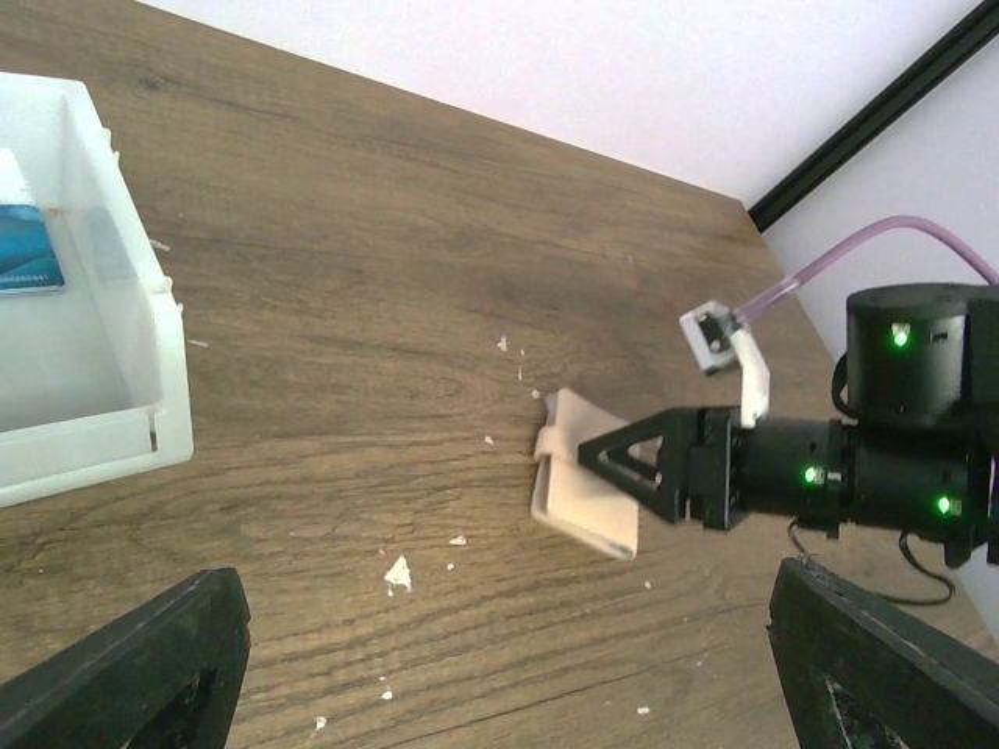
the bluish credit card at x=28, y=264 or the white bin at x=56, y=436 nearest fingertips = the white bin
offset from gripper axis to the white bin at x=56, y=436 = left 0.174 m and down 0.046 m
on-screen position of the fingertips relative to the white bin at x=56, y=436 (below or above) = below
